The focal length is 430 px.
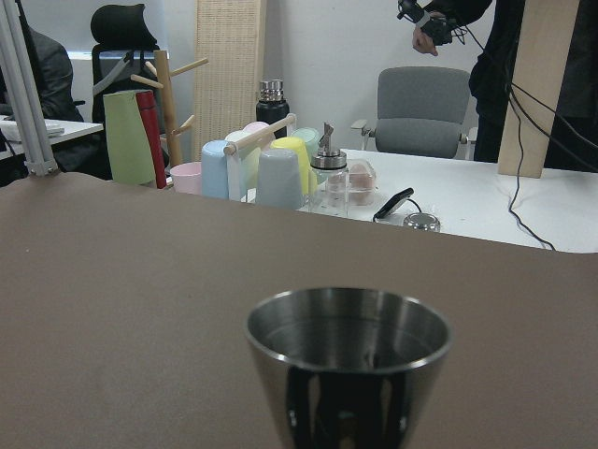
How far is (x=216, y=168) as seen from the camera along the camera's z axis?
0.66m

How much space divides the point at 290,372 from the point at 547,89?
39.92 inches

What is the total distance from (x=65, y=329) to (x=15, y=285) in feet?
0.35

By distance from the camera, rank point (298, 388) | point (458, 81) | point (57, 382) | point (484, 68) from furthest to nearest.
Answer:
point (458, 81), point (484, 68), point (57, 382), point (298, 388)

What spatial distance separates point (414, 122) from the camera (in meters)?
2.17

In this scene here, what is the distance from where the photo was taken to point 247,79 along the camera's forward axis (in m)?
2.28

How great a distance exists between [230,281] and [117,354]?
12.8cm

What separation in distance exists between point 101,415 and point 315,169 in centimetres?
41.7

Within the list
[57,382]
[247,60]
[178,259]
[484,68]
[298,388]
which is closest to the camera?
[298,388]

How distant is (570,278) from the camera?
0.43m

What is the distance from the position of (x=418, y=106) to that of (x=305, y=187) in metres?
1.67

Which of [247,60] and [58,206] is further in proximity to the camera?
[247,60]

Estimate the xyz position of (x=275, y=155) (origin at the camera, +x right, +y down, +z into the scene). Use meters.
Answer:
(-0.035, -0.104, 0.632)

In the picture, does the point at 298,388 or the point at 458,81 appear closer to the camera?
the point at 298,388

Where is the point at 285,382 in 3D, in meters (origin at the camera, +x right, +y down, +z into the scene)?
(-0.005, 0.058, 0.164)

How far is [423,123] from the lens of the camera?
215.2 cm

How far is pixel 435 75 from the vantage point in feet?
6.78

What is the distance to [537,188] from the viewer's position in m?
0.95

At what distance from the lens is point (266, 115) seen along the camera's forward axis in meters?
0.88

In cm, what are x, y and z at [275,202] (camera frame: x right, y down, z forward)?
(-3.6, -3.6, 64.2)

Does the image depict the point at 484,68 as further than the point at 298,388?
Yes

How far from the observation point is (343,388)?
6.07 inches

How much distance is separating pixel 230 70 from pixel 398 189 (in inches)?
64.44
